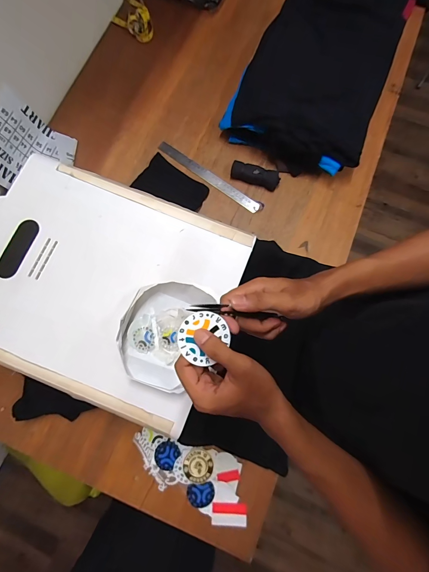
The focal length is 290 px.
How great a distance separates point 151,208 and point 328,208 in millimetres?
470

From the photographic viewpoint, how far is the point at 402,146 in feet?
5.55

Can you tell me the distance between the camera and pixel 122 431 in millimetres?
699

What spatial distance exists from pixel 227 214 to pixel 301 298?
1.567 feet

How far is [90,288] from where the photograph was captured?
566 mm

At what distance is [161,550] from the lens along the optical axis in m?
1.21

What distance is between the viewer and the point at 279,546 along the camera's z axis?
127.4 centimetres

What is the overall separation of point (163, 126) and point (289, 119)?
357 mm

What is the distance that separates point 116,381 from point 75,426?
265mm

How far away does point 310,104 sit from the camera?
753 mm

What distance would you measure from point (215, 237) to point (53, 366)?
1.245ft

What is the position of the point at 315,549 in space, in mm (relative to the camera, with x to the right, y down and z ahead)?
(435, 1128, 1297)

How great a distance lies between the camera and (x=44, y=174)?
1.950 ft

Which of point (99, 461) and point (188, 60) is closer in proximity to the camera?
point (99, 461)

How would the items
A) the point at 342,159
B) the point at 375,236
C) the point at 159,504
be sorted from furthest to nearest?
the point at 375,236, the point at 342,159, the point at 159,504

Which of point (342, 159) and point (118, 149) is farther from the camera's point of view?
point (118, 149)

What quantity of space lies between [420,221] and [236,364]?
1736 millimetres

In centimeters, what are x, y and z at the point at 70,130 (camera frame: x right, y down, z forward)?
(-39.9, -43.3, 80.5)

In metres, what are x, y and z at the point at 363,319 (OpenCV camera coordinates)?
(0.206, 0.045, 0.409)

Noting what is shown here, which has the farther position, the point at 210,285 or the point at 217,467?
the point at 217,467

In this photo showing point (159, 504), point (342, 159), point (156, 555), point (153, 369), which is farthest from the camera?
point (156, 555)

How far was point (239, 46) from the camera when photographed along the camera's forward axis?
0.88m

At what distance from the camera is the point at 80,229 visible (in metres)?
0.58
